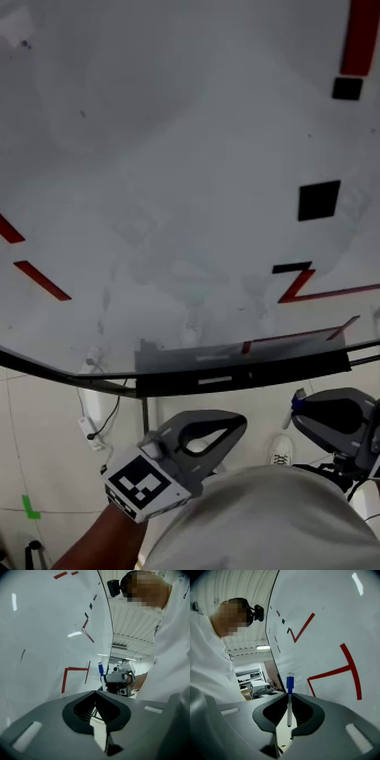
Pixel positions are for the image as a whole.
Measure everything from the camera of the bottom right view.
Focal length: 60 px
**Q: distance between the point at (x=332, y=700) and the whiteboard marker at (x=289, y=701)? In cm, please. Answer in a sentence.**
I'd say 12.4 centimeters.

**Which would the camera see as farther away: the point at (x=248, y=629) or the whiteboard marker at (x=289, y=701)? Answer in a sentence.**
The point at (x=248, y=629) is deeper.

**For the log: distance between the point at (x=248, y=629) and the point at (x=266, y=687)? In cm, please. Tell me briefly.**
Just about 207.6 centimeters.

